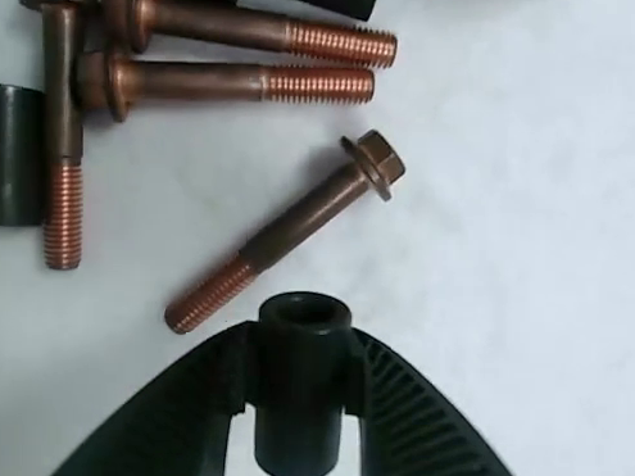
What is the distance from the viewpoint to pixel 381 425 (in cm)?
9.8

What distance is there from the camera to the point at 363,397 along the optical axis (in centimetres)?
11.0

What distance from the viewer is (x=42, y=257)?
0.552 feet

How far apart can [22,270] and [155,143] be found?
5.4cm

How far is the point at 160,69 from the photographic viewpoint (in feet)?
0.502

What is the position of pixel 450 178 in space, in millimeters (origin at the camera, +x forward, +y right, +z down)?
(172, 39, -17)

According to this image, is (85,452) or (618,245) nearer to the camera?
(85,452)

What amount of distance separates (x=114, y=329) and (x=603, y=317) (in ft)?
0.483

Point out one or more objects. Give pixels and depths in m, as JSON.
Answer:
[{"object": "single bolt", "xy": [285, 227], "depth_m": 0.159}, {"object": "black sleeve", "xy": [299, 421], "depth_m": 0.122}]

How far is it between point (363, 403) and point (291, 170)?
0.266 feet

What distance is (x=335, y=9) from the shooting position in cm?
15.7

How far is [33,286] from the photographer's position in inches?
6.64

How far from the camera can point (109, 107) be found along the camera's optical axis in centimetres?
15.4

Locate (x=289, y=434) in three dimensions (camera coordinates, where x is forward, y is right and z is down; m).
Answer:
(0.123, -0.006, 0.042)

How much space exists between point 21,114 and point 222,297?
0.234 ft

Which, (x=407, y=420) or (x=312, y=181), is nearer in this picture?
(x=407, y=420)

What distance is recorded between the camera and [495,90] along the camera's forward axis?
170mm
